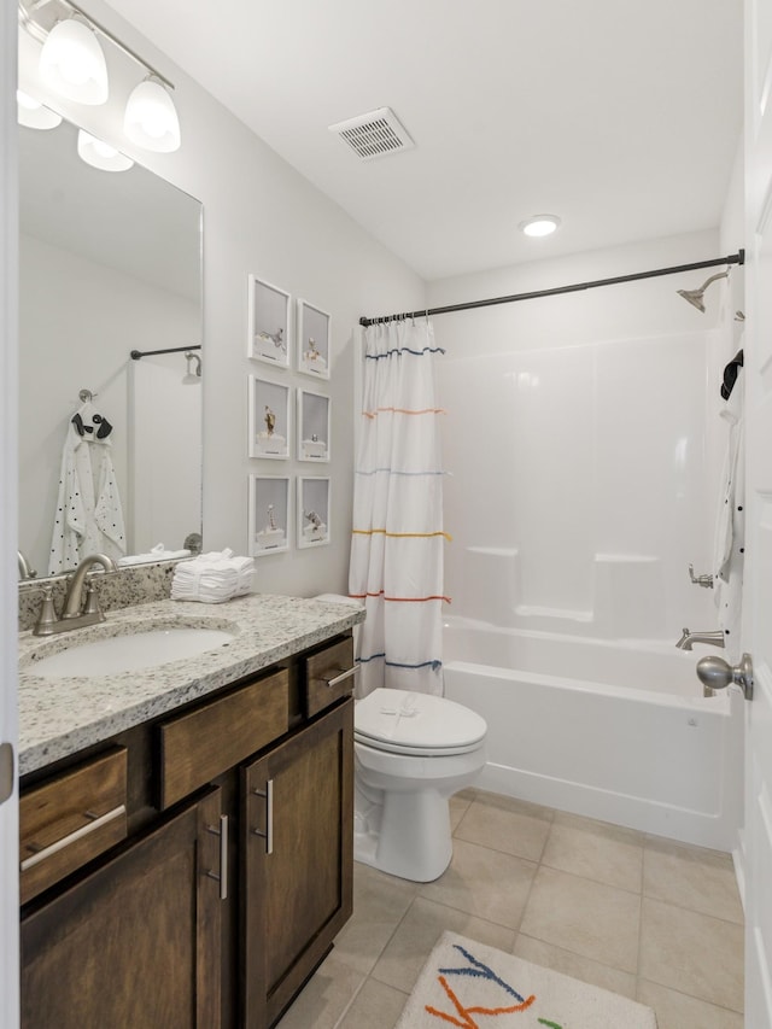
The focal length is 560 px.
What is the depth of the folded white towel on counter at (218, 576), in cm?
154.0
